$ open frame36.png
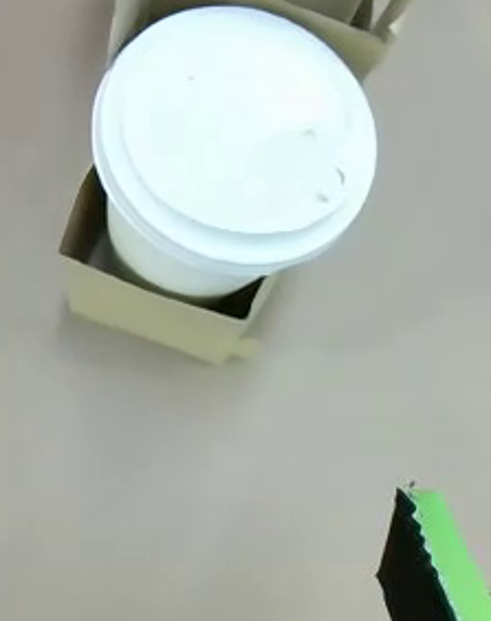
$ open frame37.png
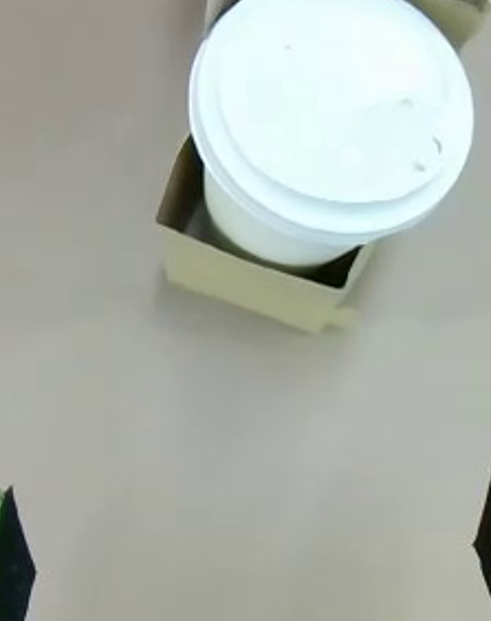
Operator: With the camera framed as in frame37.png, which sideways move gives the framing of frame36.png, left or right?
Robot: right
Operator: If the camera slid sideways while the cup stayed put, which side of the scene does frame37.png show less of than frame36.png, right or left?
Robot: right
